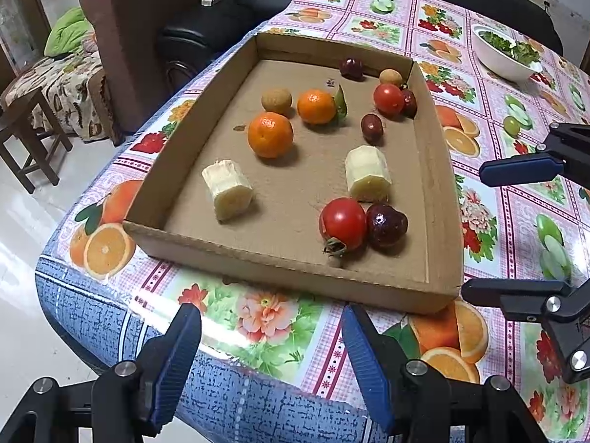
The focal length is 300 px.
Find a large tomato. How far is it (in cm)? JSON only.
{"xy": [343, 223], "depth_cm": 17.3}
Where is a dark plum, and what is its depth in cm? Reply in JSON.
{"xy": [386, 226], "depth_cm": 18.0}
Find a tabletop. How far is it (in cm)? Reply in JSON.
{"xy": [266, 326], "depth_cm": 16.9}
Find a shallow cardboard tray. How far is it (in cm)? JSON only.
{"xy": [286, 260], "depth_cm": 15.3}
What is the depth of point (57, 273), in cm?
19.3
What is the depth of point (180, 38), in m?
1.097
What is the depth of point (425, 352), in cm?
15.4
